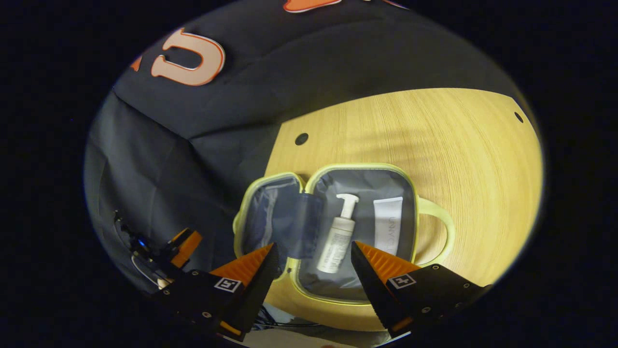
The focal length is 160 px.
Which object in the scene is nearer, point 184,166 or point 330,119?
point 330,119

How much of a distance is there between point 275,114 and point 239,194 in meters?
0.634

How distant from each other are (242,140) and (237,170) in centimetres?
22.3

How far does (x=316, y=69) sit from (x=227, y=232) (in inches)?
40.09

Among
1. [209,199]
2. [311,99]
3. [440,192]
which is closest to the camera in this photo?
[440,192]

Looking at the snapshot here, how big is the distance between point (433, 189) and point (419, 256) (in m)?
0.159

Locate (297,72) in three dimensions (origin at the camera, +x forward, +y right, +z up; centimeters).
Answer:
(31.5, -3.4, 31.5)

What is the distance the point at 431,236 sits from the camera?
21.3cm

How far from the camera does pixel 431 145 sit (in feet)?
0.905

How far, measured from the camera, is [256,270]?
9.2cm

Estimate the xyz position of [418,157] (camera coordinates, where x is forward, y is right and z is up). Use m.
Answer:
(0.290, 0.250, 0.055)

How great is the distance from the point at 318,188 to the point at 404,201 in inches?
7.48

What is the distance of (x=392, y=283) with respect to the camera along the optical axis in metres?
0.061

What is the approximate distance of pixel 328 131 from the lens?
1.553 ft

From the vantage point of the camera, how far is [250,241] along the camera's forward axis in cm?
38.8

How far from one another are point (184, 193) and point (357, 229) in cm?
88.9

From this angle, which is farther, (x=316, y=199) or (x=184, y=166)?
(x=184, y=166)

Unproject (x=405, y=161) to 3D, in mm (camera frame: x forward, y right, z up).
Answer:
(306, 220, 45)

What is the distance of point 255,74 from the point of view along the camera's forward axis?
0.312 meters

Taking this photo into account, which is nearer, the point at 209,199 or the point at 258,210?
the point at 258,210

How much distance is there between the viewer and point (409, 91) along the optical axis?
1.150 ft

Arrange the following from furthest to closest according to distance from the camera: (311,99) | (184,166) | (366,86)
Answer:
1. (184,166)
2. (311,99)
3. (366,86)

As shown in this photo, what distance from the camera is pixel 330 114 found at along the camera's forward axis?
0.501 meters
